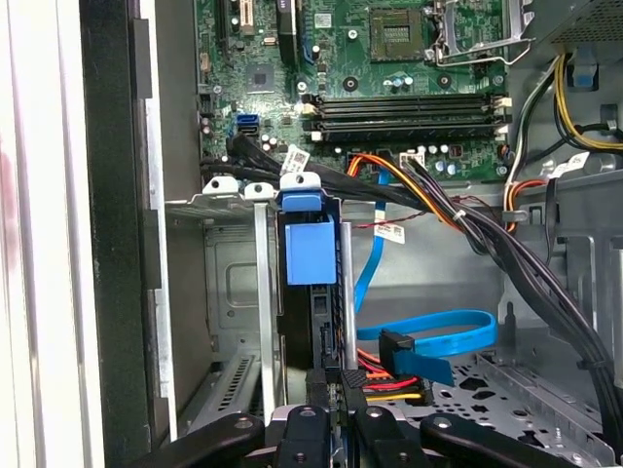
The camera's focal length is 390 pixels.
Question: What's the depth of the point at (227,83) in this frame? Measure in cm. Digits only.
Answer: 30.4

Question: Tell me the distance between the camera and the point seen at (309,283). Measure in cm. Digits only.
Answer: 16.7

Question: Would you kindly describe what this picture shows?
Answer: A black gripper reaches into an open metal computer case containing a circuit board, bundles of cables and a part with a blue plastic piece.

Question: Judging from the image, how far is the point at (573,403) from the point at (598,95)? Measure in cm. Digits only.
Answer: 25.0

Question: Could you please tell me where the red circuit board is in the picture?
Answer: The circuit board is green, at the top.

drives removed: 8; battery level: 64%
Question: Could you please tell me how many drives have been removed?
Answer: 8 drives

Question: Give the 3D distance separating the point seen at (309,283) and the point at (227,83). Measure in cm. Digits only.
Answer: 20.8

